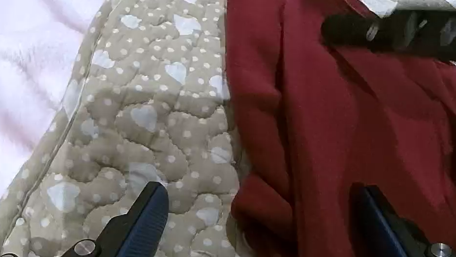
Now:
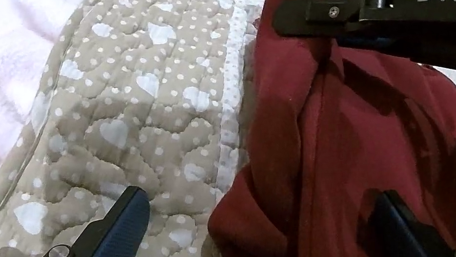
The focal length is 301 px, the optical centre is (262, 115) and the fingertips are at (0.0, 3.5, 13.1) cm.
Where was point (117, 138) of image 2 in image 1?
[147, 121]
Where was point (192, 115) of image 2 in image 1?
[218, 102]
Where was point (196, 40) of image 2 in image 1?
[220, 31]
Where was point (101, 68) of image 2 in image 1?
[131, 57]
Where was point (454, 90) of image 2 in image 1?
out of view
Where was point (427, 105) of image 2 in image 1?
[445, 99]
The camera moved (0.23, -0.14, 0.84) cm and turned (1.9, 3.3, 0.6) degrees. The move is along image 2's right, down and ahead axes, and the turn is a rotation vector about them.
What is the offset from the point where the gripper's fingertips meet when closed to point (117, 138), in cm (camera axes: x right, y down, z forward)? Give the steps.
In image 1: (147, 121)
Lens distortion: too large to triangulate
Estimated depth ≈ 11.1 cm
Right of the camera ≈ -5.8 cm
Down from the camera ≈ 0.9 cm
From the fingertips = (right, down, depth) − fingertips = (-5.8, 0.9, 11.1) − (0.0, 3.5, 13.1) = (-5.8, -2.6, -2.0) cm
Between the fingers? no
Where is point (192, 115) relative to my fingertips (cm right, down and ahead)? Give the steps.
In image 1: (218, 102)
Lens distortion: small
Without the rotation = (218, 102) rotated by (-1.9, -3.3, -0.6) degrees = (200, 112)
Disparity in x = 200 − 192 = 8 px, too small to triangulate
Estimated depth ≈ 13.8 cm
Right of the camera = (x − centre x) × depth / focal length = (192 − 262) × 13.8 / 301 = -3.2 cm
Down from the camera = (y − centre y) × depth / focal length = (115 − 115) × 13.8 / 301 = 0.0 cm
From the fingertips = (right, down, depth) − fingertips = (-3.2, 0.0, 13.8) − (0.0, 3.5, 13.1) = (-3.2, -3.5, 0.7) cm
Between the fingers? no
